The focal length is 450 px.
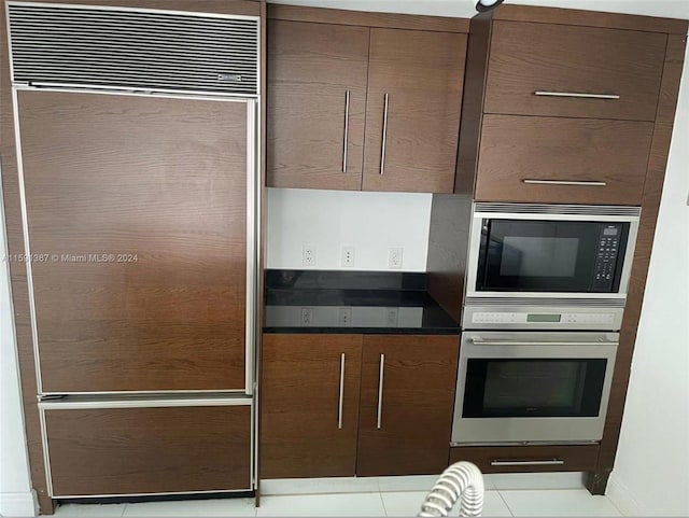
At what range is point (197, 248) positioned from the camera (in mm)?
1628

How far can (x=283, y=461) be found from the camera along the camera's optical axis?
1861 mm

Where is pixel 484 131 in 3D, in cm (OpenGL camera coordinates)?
(53, 47, -168)

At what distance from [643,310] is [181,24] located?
2064mm

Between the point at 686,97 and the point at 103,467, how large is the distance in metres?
2.65

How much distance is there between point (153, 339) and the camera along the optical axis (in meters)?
1.68

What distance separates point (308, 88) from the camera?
177 cm

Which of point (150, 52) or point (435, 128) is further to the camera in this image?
point (435, 128)

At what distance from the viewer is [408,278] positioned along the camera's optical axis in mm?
2283

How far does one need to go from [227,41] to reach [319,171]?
22.8 inches

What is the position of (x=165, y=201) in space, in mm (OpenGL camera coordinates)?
(-630, 201, -1583)

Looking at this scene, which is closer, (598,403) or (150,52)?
(150,52)

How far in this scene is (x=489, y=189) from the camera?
172 centimetres

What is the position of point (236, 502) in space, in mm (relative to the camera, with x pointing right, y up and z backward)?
(-463, -1041, -1928)

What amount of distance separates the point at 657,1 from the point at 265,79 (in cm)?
136

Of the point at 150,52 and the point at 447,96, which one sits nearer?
the point at 150,52

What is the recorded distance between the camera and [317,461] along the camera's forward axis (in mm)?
1877

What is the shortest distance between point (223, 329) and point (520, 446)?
1346 millimetres

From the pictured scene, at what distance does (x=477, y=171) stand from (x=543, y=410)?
3.45 feet

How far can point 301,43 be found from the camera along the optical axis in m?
1.74

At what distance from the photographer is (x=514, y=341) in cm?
181
